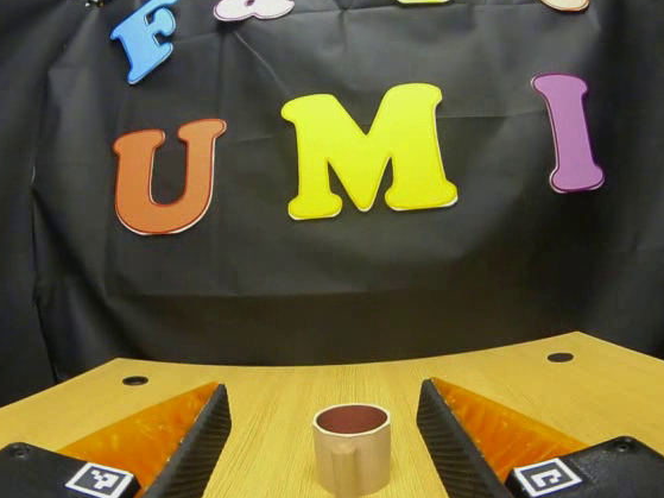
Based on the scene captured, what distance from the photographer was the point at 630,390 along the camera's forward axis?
16.35 inches

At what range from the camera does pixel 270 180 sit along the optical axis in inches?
29.68

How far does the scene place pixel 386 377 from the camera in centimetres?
64.3

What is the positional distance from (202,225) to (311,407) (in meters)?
0.462

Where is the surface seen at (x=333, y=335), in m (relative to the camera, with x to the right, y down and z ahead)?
(0.002, 0.196, 0.738)

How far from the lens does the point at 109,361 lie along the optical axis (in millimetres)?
687

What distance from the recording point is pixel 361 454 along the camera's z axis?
0.941ft

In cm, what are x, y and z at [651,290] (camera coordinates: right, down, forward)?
(66.7, 11.0, 58.2)

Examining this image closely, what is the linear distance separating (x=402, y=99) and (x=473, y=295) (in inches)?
19.12

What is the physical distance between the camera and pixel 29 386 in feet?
2.066

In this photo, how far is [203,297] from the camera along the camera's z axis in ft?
2.447

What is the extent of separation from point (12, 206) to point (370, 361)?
0.907 m

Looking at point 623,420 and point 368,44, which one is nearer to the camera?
point 623,420

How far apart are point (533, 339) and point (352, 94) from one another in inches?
28.10

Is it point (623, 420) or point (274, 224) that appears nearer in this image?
point (623, 420)

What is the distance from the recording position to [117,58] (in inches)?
31.22

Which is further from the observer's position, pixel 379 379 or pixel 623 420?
pixel 379 379

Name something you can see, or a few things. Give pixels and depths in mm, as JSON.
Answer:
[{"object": "upright cup", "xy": [352, 447], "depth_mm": 276}]
